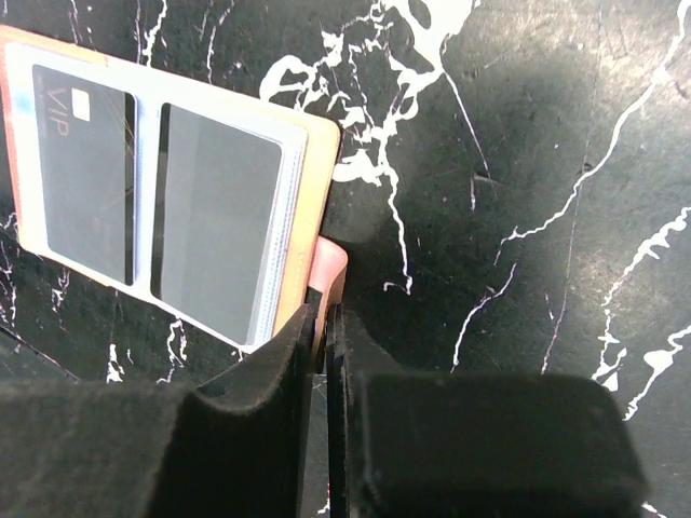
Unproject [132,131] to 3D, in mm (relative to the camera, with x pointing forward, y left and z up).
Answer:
(166, 84, 52)

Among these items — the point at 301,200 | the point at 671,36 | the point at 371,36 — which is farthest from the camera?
the point at 301,200

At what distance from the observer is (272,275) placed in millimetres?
163

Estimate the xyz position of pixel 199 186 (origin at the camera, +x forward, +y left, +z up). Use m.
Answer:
(0.162, 0.056, 0.029)

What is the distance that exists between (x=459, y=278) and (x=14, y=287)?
256 mm

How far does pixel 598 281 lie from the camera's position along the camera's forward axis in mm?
128

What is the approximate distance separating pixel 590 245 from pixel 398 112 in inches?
2.77

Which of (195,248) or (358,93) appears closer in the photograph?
(358,93)

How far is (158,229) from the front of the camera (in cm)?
17.6

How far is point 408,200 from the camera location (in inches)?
5.57

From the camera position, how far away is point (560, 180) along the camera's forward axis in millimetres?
123

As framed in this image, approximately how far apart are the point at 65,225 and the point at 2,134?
5.8cm

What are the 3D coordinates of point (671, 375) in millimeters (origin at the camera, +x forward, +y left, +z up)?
(129, -100, -34)

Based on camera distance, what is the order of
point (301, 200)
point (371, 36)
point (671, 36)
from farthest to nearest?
point (301, 200), point (371, 36), point (671, 36)

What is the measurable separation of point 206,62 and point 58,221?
111 mm

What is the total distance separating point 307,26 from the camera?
13.4 cm

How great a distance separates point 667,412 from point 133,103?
0.712 feet

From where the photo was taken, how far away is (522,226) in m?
0.131

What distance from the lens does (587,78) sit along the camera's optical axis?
11.2 centimetres

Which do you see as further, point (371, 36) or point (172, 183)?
point (172, 183)

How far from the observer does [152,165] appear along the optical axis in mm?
166

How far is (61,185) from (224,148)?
0.294 feet

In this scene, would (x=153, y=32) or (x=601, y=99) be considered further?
(x=153, y=32)
